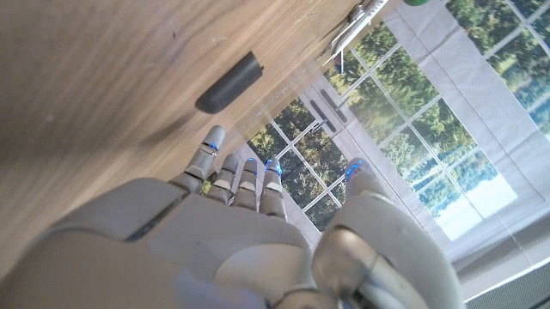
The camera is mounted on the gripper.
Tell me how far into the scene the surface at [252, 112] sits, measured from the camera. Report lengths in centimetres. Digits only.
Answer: 33.9
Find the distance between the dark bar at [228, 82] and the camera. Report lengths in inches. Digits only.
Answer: 6.4
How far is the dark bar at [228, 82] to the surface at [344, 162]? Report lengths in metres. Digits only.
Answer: 0.551
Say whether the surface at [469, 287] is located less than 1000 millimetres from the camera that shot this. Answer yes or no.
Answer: yes
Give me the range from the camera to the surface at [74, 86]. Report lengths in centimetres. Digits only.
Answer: 7.9
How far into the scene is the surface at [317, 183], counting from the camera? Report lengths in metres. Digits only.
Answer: 0.660
